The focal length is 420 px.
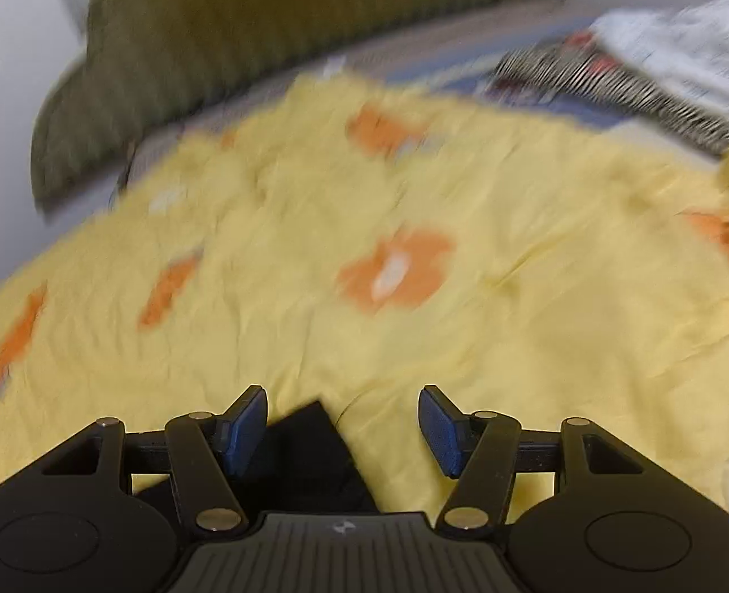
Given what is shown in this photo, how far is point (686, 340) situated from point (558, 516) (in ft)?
0.614

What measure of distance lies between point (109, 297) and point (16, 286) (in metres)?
0.362

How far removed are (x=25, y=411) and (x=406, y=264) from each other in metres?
0.368

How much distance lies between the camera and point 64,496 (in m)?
0.050

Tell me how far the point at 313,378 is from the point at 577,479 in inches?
7.12

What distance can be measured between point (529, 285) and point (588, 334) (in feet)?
0.168

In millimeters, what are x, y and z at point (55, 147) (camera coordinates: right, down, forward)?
(-965, -470, 1005)

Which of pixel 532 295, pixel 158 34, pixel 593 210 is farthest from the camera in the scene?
pixel 158 34

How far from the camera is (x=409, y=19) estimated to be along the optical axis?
117.4cm

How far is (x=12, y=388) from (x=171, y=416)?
0.263 metres

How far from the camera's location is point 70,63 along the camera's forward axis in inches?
35.81

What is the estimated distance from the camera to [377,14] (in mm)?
1135

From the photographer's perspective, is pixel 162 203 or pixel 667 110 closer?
pixel 667 110

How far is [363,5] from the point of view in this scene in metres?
1.105

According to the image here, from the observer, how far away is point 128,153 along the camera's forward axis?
1.128 m

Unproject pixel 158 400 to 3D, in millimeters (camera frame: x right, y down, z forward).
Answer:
(-138, 70, 254)

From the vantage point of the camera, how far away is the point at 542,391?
0.186 m

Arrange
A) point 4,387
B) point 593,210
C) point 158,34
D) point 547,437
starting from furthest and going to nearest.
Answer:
point 158,34 → point 4,387 → point 593,210 → point 547,437

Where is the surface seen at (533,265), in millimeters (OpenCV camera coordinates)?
(106, -19, 251)

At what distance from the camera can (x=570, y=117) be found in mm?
445

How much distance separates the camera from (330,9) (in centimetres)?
108.2

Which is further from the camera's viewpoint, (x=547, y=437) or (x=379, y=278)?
(x=379, y=278)

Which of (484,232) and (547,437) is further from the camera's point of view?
(484,232)
